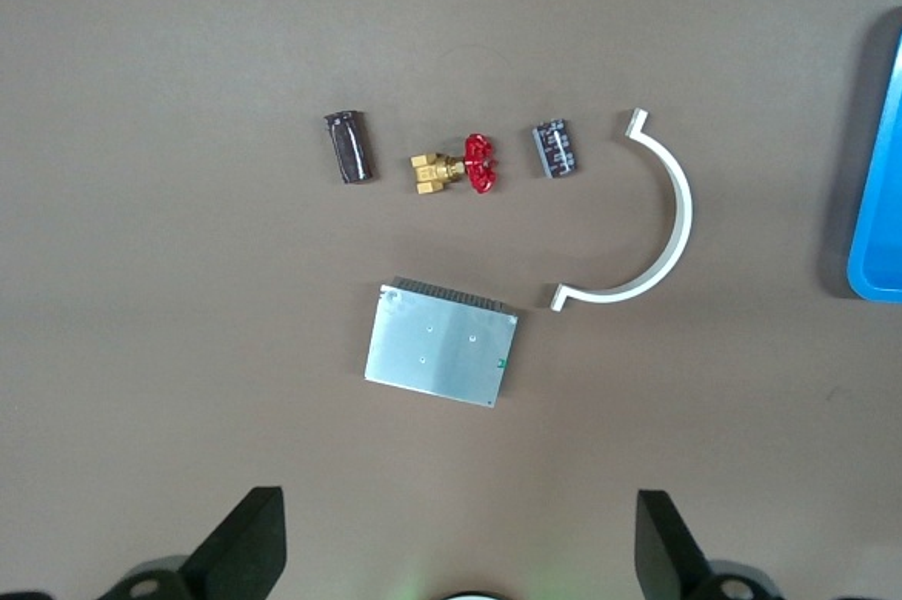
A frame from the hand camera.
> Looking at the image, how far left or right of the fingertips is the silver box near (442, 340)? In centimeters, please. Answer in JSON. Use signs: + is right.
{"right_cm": -4.2}
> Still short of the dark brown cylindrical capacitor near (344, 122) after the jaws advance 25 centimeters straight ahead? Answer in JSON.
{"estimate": true}
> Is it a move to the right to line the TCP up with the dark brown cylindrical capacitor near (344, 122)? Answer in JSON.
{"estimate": false}
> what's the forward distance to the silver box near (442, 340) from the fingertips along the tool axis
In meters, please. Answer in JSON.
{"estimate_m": 0.401}
